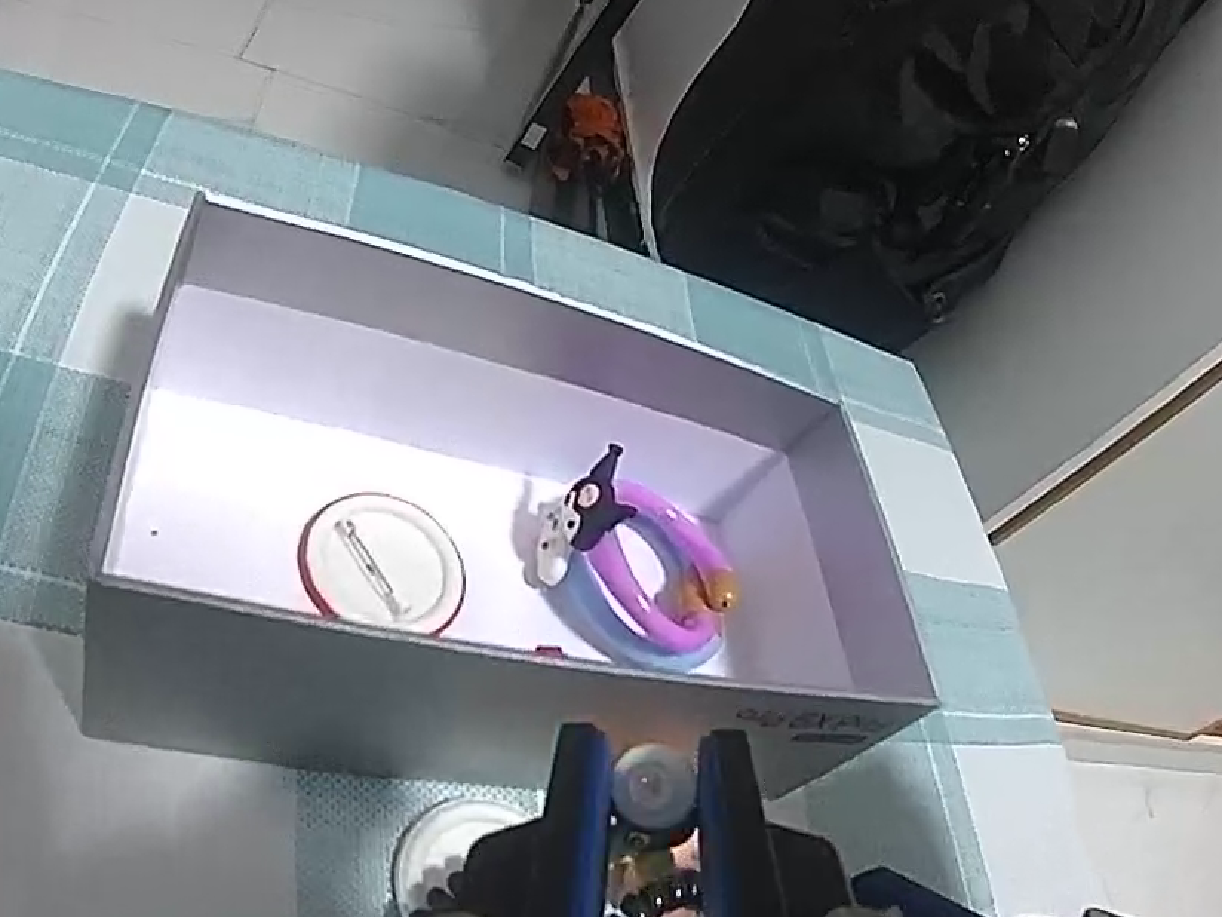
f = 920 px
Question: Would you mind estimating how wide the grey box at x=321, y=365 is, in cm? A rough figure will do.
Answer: 11 cm or so.

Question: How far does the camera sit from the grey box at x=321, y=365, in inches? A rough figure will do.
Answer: The grey box at x=321, y=365 sits about 8 in away.

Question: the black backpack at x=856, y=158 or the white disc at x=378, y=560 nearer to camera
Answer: Looks like the white disc.

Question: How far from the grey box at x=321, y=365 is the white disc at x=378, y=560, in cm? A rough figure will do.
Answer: 5 cm or so.

